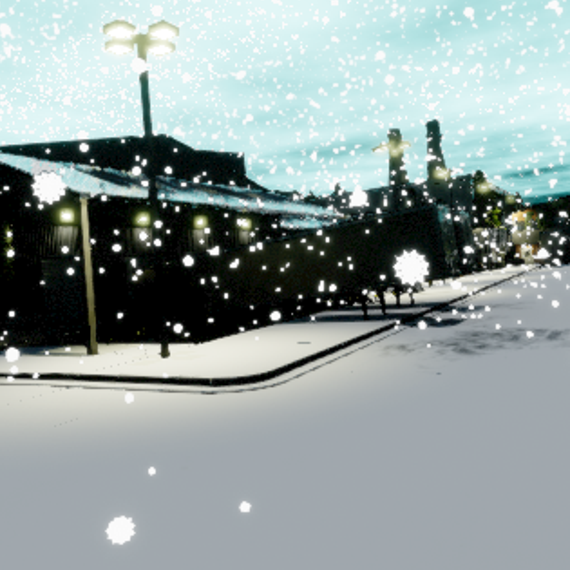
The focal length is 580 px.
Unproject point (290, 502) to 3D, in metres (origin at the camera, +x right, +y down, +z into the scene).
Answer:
(0.05, 2.48, 6.80)

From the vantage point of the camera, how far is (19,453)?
9.56 metres

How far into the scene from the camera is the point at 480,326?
21.0 meters

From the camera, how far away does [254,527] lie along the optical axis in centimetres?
620

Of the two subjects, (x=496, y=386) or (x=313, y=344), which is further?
(x=313, y=344)

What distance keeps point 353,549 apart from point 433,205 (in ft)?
57.8

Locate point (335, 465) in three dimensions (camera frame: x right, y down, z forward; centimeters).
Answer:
(66, 239, 787)

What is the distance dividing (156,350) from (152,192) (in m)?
5.38

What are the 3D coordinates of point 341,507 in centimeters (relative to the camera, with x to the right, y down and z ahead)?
(61, 243, 654)

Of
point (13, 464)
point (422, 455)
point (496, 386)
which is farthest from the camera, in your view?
point (496, 386)

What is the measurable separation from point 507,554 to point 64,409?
994 centimetres

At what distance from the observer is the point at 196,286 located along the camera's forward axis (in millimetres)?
27091

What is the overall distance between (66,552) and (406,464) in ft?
13.8

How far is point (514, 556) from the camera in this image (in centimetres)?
527

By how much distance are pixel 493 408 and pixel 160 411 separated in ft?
20.6

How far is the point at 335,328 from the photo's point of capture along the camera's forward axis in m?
21.6

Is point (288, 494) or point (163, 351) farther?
point (163, 351)

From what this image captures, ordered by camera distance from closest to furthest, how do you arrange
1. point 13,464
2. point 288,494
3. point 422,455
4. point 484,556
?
point 484,556
point 288,494
point 422,455
point 13,464

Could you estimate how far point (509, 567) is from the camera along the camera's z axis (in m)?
5.10

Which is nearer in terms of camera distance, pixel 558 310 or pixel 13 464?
pixel 13 464

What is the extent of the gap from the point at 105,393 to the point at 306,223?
123 ft

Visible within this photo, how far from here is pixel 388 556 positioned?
213 inches

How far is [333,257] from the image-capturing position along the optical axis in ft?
77.6
